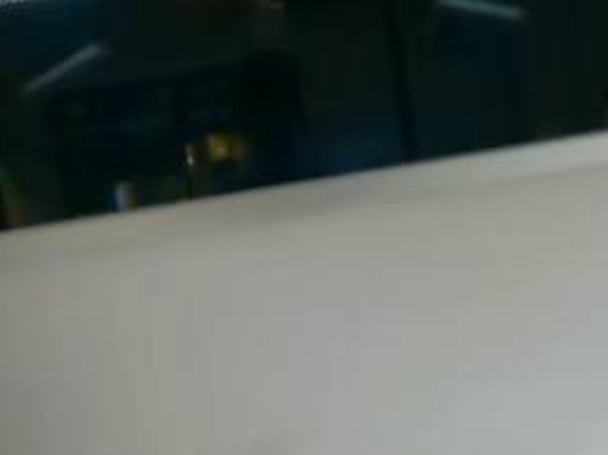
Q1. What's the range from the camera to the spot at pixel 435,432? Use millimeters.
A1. Around 629 millimeters.

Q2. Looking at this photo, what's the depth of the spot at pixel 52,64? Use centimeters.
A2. Close to 74.9 centimeters.

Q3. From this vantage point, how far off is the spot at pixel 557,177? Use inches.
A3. It's about 24.9 inches away.

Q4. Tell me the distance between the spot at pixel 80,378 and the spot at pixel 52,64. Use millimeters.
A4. Straight line: 309 millimeters.

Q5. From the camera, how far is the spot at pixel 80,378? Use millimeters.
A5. Looks like 637 millimeters.

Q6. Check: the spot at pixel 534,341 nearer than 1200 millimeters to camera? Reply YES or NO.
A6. YES

